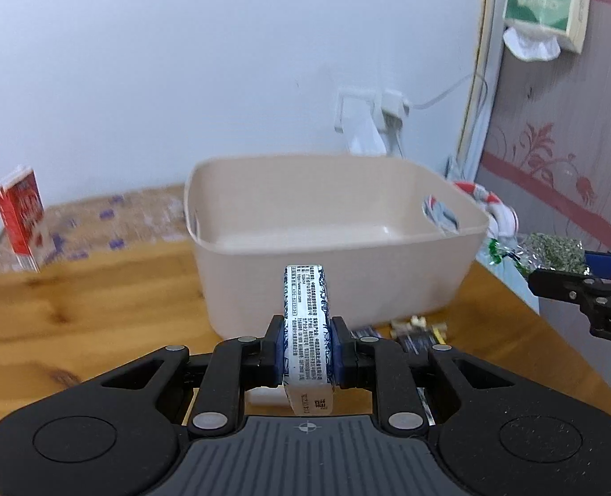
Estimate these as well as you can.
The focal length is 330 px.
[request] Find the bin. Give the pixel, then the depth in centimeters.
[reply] (336, 265), 25.2 cm
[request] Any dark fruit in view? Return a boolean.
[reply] false
